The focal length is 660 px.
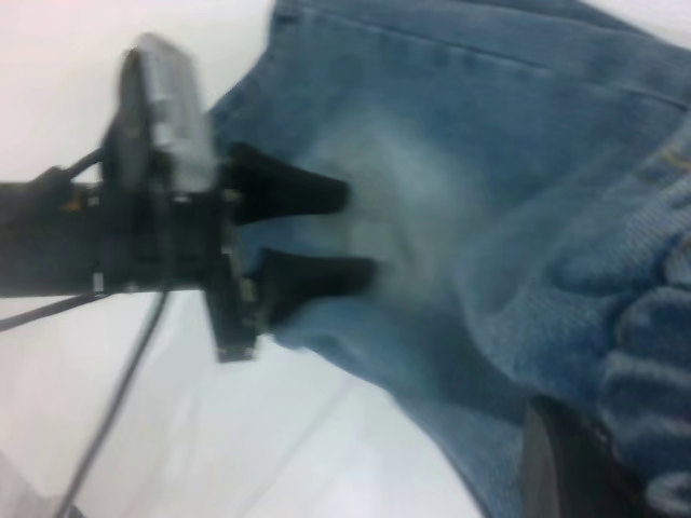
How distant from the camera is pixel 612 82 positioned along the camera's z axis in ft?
0.957

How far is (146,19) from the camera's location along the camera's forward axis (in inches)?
22.67

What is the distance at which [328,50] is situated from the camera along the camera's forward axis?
399 mm

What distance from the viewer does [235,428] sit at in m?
0.458

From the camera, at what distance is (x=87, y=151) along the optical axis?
2.065 feet

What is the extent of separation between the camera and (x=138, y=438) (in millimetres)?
535

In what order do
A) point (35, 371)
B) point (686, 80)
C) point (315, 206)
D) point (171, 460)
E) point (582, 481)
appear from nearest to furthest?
point (582, 481) < point (686, 80) < point (315, 206) < point (171, 460) < point (35, 371)

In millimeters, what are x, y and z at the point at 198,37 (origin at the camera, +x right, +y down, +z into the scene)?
(-111, -180, 521)

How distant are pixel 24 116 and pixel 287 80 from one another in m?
0.441

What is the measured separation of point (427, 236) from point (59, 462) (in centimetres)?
45.6

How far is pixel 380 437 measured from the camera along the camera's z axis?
37.4cm

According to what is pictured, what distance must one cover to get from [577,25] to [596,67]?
2.5cm

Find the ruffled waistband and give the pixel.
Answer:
(648, 366)

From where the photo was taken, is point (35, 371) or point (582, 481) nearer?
point (582, 481)

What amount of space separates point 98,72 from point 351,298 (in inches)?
16.34

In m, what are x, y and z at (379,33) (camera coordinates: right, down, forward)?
(0.023, -0.131, 0.375)

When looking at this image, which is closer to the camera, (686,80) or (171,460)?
(686,80)

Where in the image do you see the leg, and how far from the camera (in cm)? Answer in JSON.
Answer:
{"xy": [389, 216], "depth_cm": 36.3}

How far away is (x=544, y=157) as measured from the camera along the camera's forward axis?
0.308 meters
